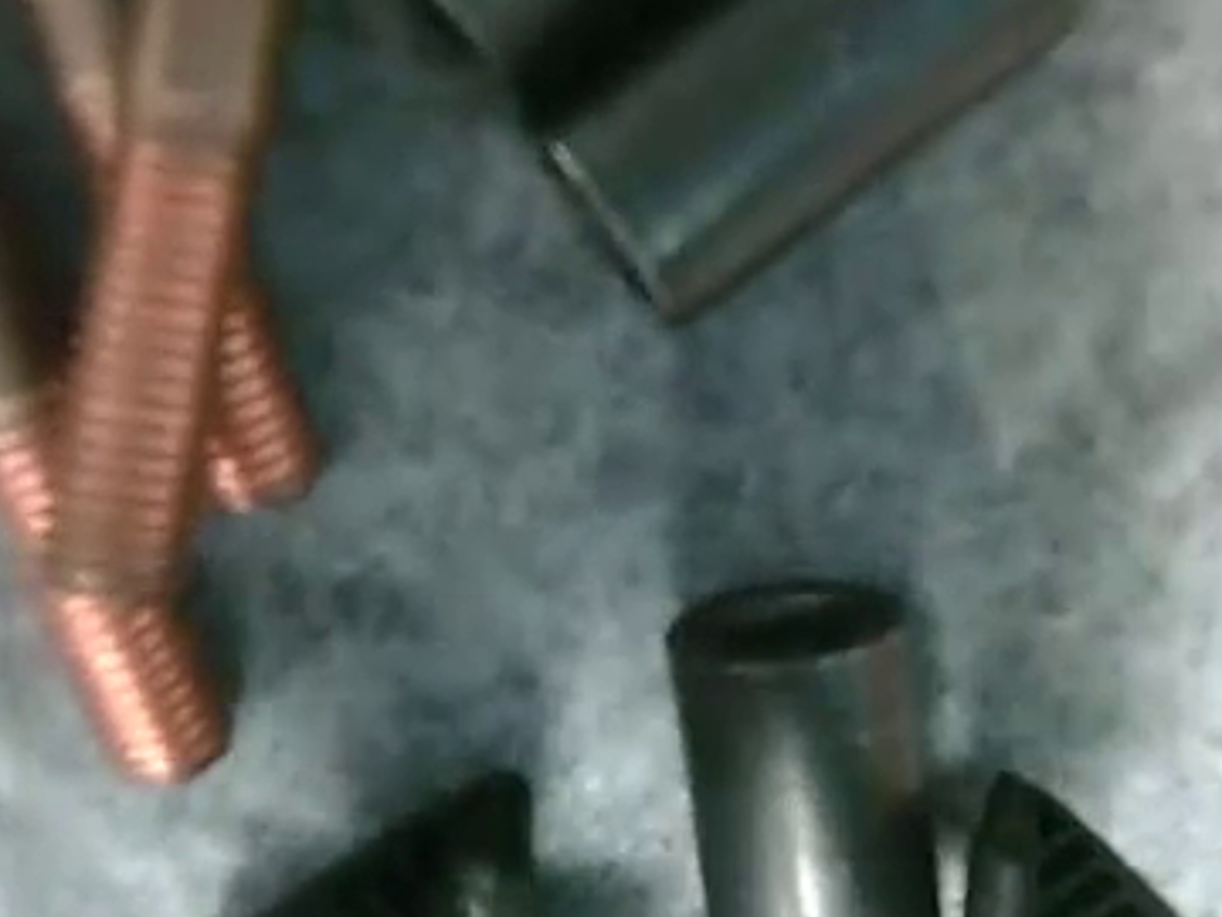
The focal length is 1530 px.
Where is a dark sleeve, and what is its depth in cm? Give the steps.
Pixel: (812, 826)
Edges: (697, 852), (929, 823)
Span in pixels = √((929 − 697)² + (852 − 823)²) = 234 px
Real span ≈ 1.7 cm
Depth = focal length × real span / span in pixels = 1530 × 1.7 / 234 = 11.1 cm
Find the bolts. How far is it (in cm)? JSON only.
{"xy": [140, 378], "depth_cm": 9.3}
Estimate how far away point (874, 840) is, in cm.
11.1
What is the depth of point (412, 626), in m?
0.114
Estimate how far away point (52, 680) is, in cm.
11.2
